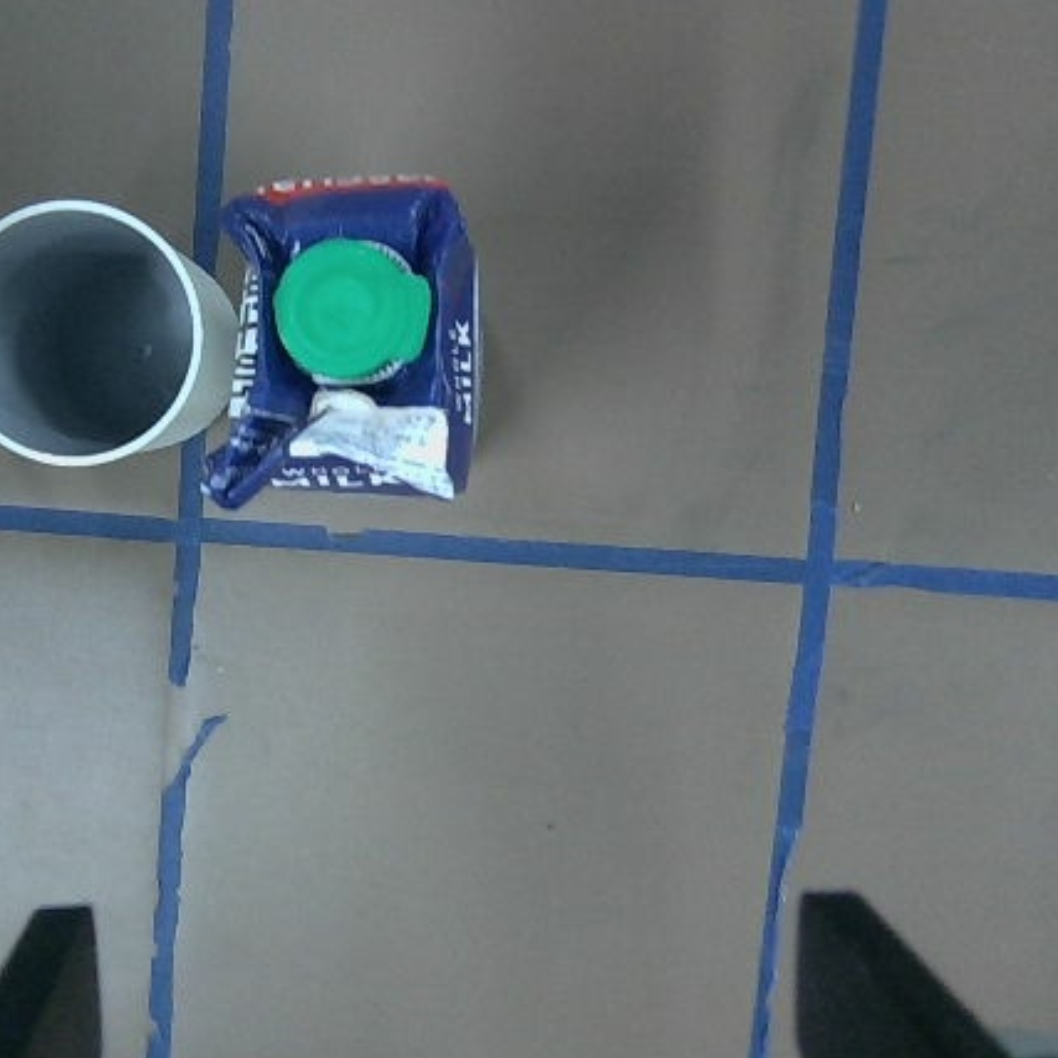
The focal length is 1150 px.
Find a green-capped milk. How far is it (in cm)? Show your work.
Position in the image: (350, 345)
Endpoints: (341, 179), (341, 491)
Apparent span = 491 - 179 = 312 px
Actual span ~ 7.5 cm
Depth = focal length * actual span / apparent span = 1150 * 7.5 / 312 = 27.6 cm
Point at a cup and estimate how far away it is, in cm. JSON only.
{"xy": [78, 330], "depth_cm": 44.9}
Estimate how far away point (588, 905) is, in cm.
45.8
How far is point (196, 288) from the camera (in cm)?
36.1
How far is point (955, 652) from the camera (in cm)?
44.0
